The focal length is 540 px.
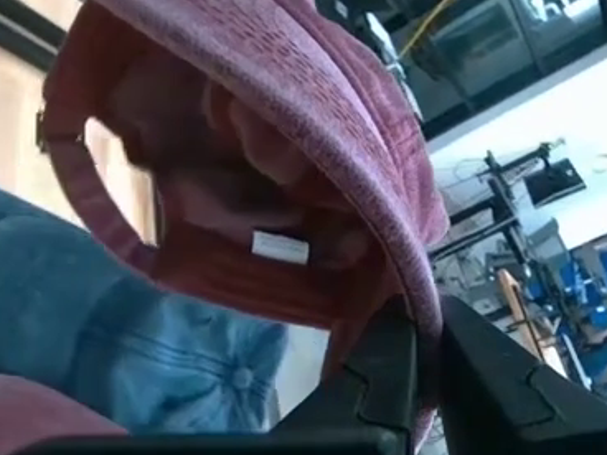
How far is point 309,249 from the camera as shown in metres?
0.136

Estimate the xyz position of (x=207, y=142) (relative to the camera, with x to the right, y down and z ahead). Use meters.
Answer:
(-0.023, -0.021, 0.135)

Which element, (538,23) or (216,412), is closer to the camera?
(216,412)

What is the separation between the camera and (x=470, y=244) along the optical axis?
12.586 feet

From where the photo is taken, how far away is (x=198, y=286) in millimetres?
144

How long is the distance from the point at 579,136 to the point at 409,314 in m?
4.509

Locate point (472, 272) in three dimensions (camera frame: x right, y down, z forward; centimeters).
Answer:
(127.4, 34.1, 390.0)

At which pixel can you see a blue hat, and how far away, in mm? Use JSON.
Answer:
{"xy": [71, 332], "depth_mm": 351}

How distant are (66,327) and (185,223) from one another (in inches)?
9.54

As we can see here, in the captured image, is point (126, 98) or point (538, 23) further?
point (538, 23)

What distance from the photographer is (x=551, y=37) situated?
12.853ft

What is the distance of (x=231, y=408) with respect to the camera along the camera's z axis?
0.427 meters

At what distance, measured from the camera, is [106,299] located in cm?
37.1

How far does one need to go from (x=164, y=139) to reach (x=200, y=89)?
18 millimetres

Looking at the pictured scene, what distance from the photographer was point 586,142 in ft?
13.013

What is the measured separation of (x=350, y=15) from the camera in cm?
294.9

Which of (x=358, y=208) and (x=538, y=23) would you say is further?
(x=538, y=23)

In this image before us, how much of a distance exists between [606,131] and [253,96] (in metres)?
4.541
